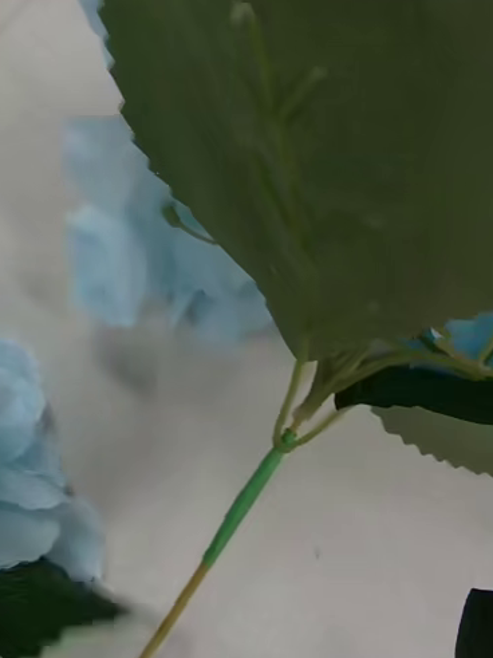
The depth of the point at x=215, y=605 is 17.5 cm.
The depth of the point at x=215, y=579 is 17.5 cm.
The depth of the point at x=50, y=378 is 17.4 cm.
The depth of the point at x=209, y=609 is 17.5 cm.
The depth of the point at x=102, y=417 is 17.5 cm.
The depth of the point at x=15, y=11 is 18.0 cm.
